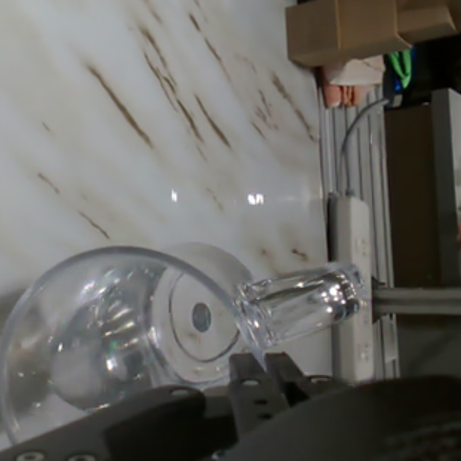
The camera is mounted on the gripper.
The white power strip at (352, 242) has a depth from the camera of 812 mm.
